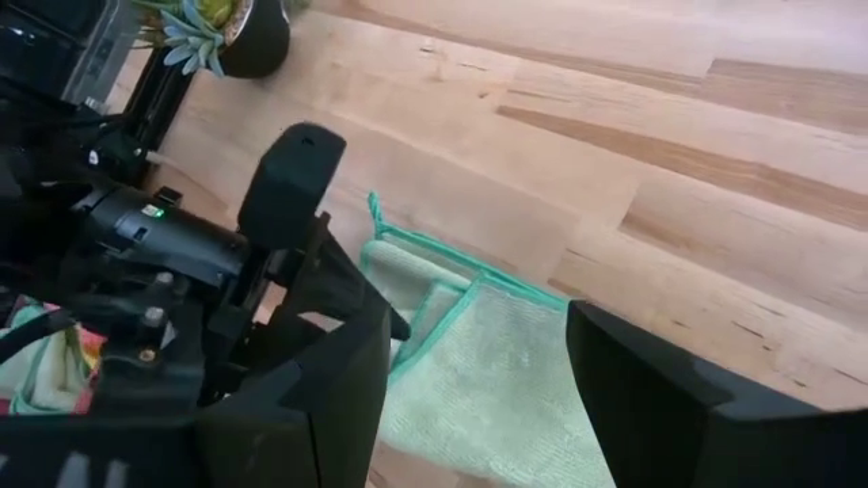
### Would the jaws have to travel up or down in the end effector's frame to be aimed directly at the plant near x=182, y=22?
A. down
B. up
B

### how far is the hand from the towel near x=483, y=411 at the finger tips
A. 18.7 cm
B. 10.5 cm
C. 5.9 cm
A

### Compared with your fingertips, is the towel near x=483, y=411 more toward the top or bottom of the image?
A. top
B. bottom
B

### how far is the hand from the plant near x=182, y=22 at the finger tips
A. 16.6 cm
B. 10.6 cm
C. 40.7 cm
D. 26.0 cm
C

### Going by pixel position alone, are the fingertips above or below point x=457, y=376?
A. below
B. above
B

